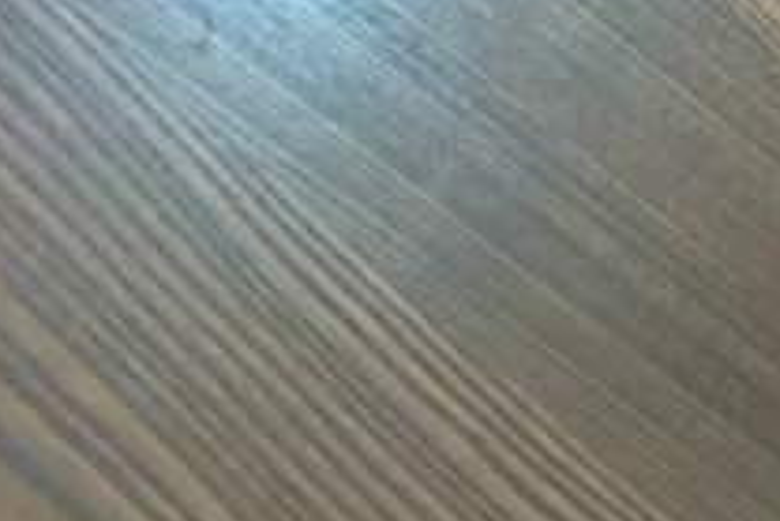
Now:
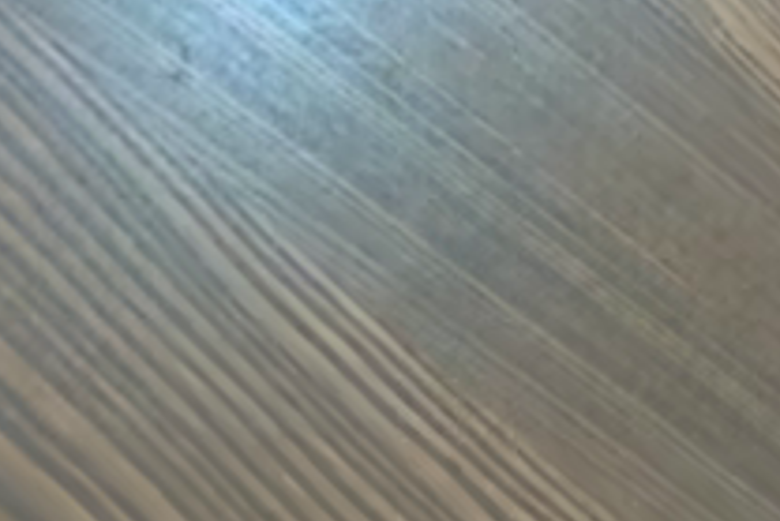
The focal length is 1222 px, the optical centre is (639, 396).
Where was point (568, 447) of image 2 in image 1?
[592, 421]
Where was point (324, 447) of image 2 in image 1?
[347, 420]
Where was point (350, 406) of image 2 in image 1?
[374, 378]
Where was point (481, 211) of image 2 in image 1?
[506, 182]
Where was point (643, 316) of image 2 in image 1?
[668, 289]
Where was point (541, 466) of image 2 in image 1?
[565, 439]
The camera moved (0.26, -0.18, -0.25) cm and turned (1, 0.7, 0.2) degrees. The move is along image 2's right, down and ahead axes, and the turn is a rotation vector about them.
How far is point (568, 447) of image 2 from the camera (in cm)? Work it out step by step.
Match in image 1: (592, 421)
Lens distortion: small
Corrected for the turn = (592, 421) rotated by (-1, -0.7, -0.2) degrees = (577, 443)
Parallax in x = 577 - 568 = 9 px, too small to triangulate
Depth by eye ~ 35.4 cm
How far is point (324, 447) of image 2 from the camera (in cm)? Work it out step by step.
Match in image 1: (347, 420)
Lens distortion: small
Corrected for the turn = (347, 420) rotated by (-1, -0.7, -0.2) degrees = (331, 442)
Parallax in x = 331 - 324 = 7 px, too small to triangulate
Depth by eye ~ 35.1 cm
